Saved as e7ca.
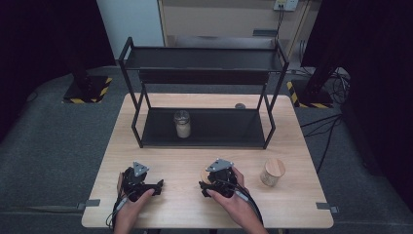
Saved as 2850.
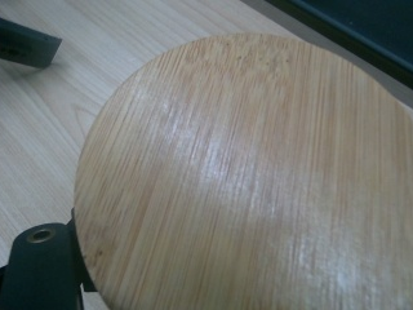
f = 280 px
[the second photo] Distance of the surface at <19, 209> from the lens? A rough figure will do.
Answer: 6 inches or so.
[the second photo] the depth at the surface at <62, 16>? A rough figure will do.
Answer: About 9 inches from the camera.
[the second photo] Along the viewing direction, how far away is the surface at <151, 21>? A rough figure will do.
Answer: I'd say 9 inches.
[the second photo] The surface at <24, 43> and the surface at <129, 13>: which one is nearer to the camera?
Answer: The nearer one is the surface at <24, 43>.
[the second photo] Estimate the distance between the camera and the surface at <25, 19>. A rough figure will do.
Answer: 9 inches, roughly.
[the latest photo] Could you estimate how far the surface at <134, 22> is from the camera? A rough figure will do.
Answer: 9 inches from the camera.
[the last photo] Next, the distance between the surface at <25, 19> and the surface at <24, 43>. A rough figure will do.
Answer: Estimated: 3 inches.
